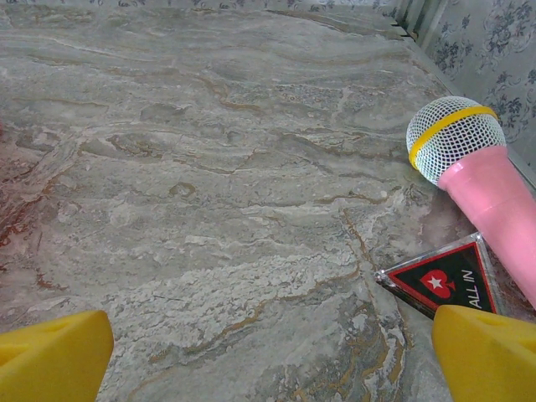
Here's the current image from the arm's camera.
[request] Work out how far left or right the pink microphone is from the claw. Answer in a sentence.
[reply] To line the gripper up with the pink microphone, it needs to move 0.103 m right.
[request] Estimate the distance from the camera to the pink microphone. Answer in a sentence.
[reply] The picture puts the pink microphone at a depth of 0.180 m.
